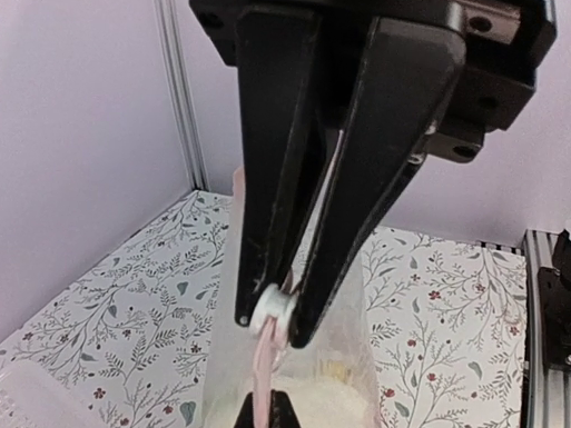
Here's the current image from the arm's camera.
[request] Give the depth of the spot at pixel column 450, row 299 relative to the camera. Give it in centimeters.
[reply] 50.3 centimeters
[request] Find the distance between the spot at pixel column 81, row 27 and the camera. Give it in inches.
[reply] 21.2 inches
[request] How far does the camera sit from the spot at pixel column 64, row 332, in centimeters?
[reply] 49.6 centimeters
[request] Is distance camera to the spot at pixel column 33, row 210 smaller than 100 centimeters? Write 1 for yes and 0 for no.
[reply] 1
